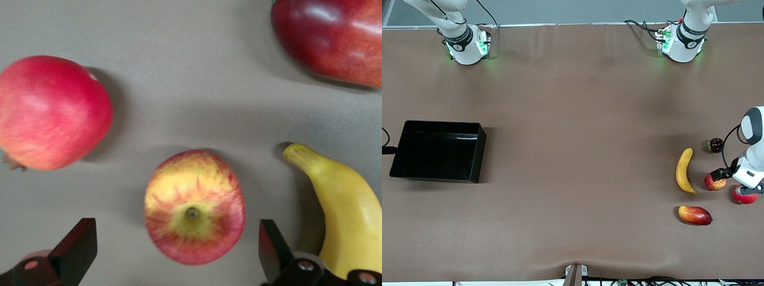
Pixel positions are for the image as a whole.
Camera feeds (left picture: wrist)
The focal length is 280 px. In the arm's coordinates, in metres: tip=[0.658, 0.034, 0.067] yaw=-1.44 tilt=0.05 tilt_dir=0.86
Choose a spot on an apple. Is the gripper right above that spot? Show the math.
Apple: at (193, 205)
Where the gripper would land: (178, 229)
Offset right in the image ≈ 0.009 m
Offset up in the image ≈ 0.014 m
Image right, in the arm's axes = (cos(yaw), sin(yaw)) = (cos(-1.44), sin(-1.44)) = (0.130, -0.991)
Image up, in the arm's axes = (-sin(yaw), cos(yaw)) = (0.991, 0.130)
Move = offset right * image right + offset up * image up = 0.009 * (0.130, -0.991) + 0.014 * (0.991, 0.130) = (0.015, -0.007) m
Target = tip + move = (0.658, 0.034) + (0.015, -0.007) = (0.673, 0.027) m
Length of the move = sqrt(0.015^2 + (-0.007)^2) = 0.017 m
Lined up (within 0.02 m)? 0.017 < 0.02, so yes
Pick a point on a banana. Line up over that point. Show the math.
Banana: at (350, 215)
Where the gripper would land: (178, 229)
Offset right in the image ≈ 0.120 m
Offset up in the image ≈ -0.005 m (as if seen from straight overhead; perspective puts the point's pixel above the landing spot)
Image right, in the arm's axes = (cos(yaw), sin(yaw)) = (cos(-1.44), sin(-1.44)) = (0.130, -0.991)
Image up, in the arm's axes = (-sin(yaw), cos(yaw)) = (0.991, 0.130)
Move = offset right * image right + offset up * image up = 0.120 * (0.130, -0.991) + (-0.005) * (0.991, 0.130) = (0.011, -0.120) m
Target = tip + move = (0.658, 0.034) + (0.011, -0.120) = (0.669, -0.086) m
Length of the move = sqrt(0.011^2 + (-0.120)^2) = 0.121 m
Lined up before the move (within 0.02 m)? 0.121 >= 0.02, so no
